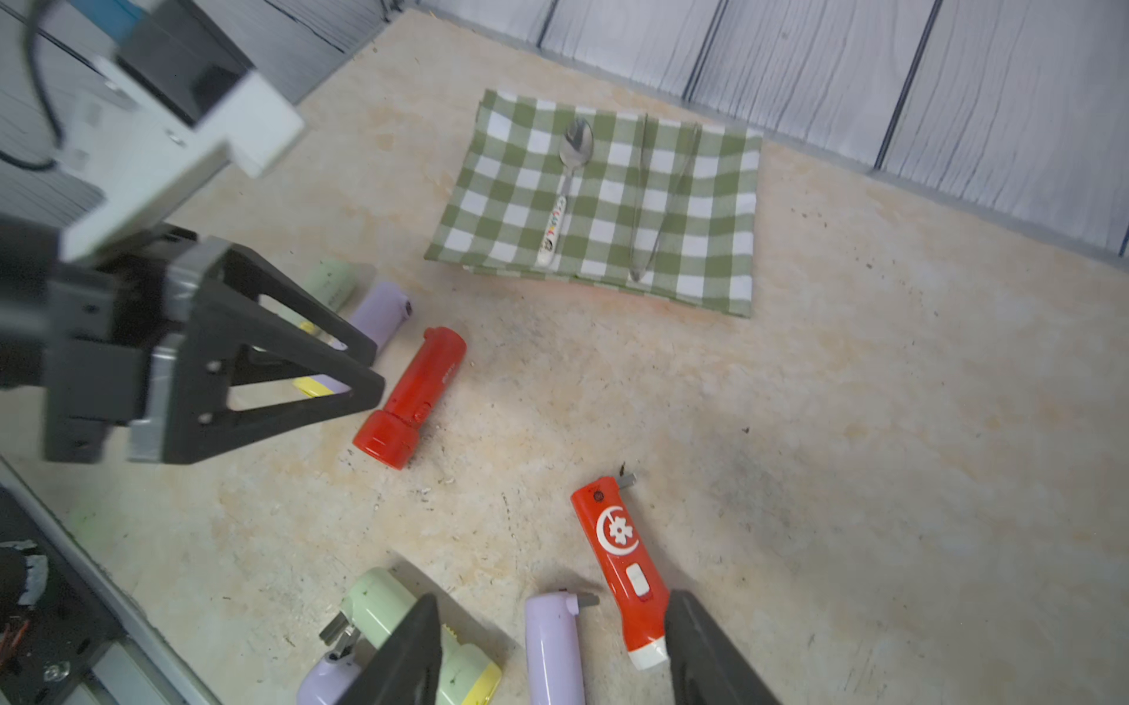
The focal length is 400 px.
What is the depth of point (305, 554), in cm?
31.9
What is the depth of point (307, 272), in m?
0.420
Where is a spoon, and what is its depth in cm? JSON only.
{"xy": [578, 136], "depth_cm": 42.8}
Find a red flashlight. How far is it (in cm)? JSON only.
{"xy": [386, 436], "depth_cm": 31.2}
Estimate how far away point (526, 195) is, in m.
0.426
